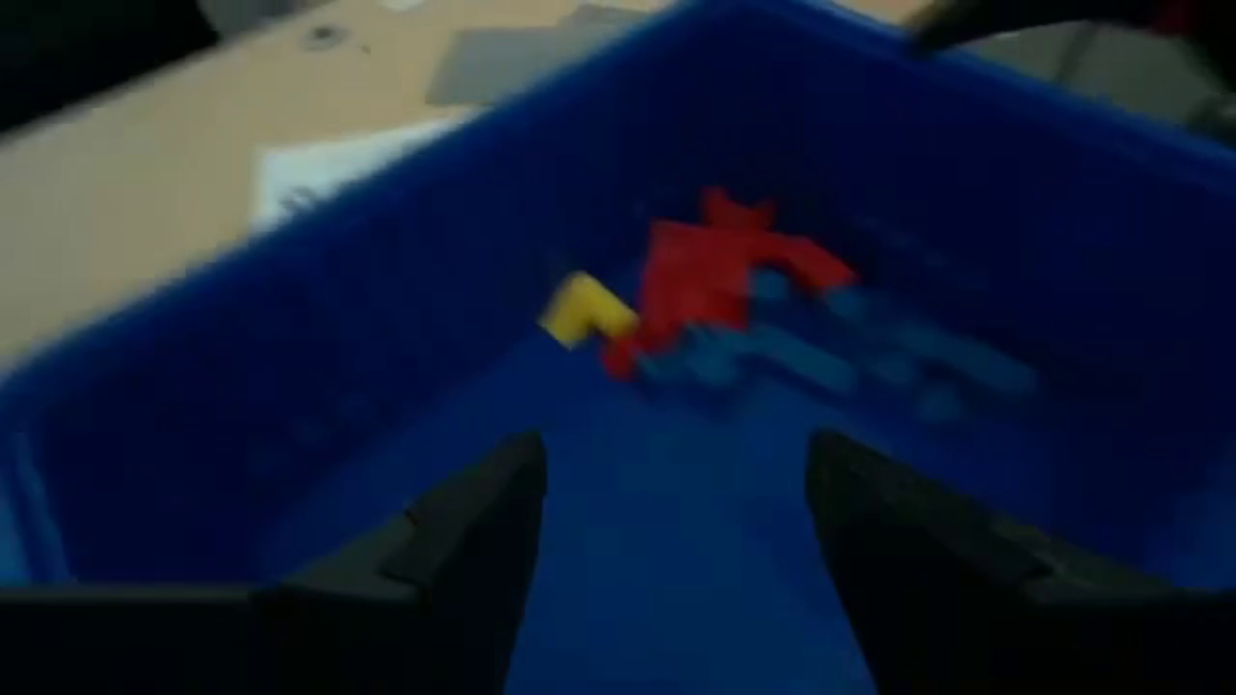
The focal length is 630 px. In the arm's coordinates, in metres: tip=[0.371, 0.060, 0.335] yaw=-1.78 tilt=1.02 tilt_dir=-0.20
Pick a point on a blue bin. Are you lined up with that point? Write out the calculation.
Blue bin: pixel (228, 425)
Going straight down, the gripper lands: below the image
Error right in the image ~ -0.268 m
Error up in the image ~ 0.157 m
Image right, in the arm's axes = (cos(yaw), sin(yaw)) = (cos(-1.78), sin(-1.78)) = (-0.208, -0.978)
Image up, in the arm's axes = (-sin(yaw), cos(yaw)) = (0.978, -0.208)
Move = error right * image right + error up * image up = -0.268 * (-0.208, -0.978) + 0.157 * (0.978, -0.208) = (0.209, 0.229) m
New position = tip + move = (0.371, 0.060) + (0.209, 0.229) = (0.580, 0.289) m
Distance to move = sqrt(0.209**2 + 0.229**2) = 0.310 m
Lined up (within 0.02 m)? 0.310 >= 0.02, so no
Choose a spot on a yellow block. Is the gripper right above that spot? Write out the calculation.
Yellow block: pixel (586, 309)
Going straight down, the gripper lands: below the image
Error right in the image ~ -0.050 m
Error up in the image ~ 0.307 m
Image right, in the arm's axes = (cos(yaw), sin(yaw)) = (cos(-1.78), sin(-1.78)) = (-0.208, -0.978)
Image up, in the arm's axes = (-sin(yaw), cos(yaw)) = (0.978, -0.208)
Move = error right * image right + error up * image up = -0.050 * (-0.208, -0.978) + 0.307 * (0.978, -0.208) = (0.311, -0.015) m
New position = tip + move = (0.371, 0.060) + (0.311, -0.015) = (0.682, 0.045) m
Distance to move = sqrt(0.311**2 + (-0.015)**2) = 0.311 m
Lined up (within 0.02 m)? 0.311 >= 0.02, so no
